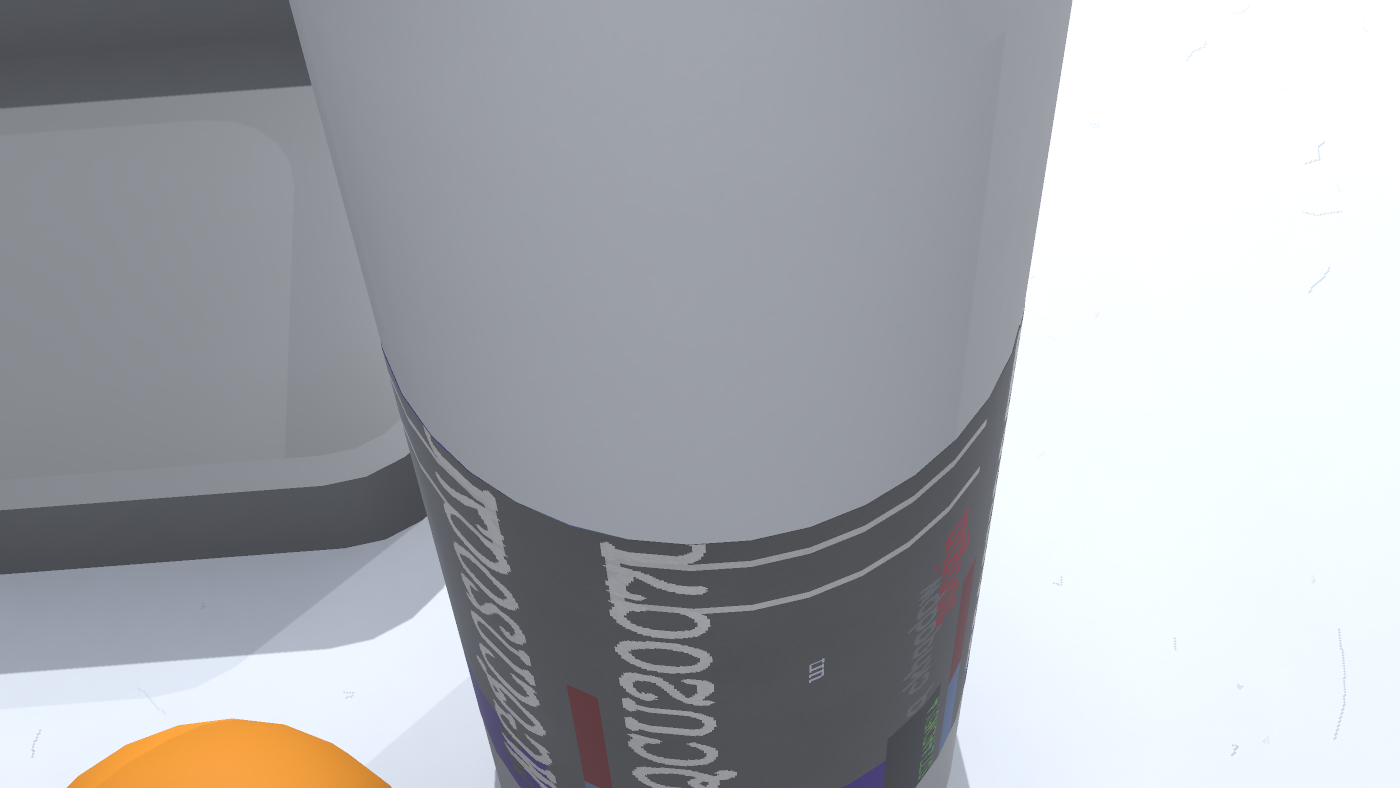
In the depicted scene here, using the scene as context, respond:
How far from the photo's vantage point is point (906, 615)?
0.318m

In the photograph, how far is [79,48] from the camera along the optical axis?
52.7cm

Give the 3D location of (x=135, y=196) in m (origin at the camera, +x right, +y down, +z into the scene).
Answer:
(-0.127, -0.044, 0.505)

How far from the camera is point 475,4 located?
8.34 inches

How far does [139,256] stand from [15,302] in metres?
0.028

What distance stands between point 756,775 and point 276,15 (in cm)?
25.5

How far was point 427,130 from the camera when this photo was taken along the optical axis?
8.81 inches

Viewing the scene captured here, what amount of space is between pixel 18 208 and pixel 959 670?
0.253 meters

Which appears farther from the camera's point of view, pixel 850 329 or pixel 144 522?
pixel 144 522

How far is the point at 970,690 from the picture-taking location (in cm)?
43.7

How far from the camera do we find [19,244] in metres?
0.499

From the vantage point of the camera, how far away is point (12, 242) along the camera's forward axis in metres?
0.499

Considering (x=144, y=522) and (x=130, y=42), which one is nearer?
(x=144, y=522)

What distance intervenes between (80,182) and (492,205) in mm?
305

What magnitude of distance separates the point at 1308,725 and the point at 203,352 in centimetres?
24.0

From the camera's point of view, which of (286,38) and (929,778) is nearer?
(929,778)

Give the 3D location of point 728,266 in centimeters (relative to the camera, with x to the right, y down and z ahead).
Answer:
(0.3, -1.3, 23.1)

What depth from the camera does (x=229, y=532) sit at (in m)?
0.450

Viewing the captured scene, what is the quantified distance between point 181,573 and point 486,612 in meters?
0.150

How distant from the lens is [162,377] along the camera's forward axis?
479 mm

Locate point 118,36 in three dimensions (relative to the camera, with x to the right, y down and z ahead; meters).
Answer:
(-0.136, -0.083, 0.524)

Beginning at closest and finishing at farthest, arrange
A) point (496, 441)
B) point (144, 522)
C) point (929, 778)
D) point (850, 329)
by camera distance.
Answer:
point (850, 329), point (496, 441), point (929, 778), point (144, 522)

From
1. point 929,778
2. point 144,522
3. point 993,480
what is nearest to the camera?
point 993,480
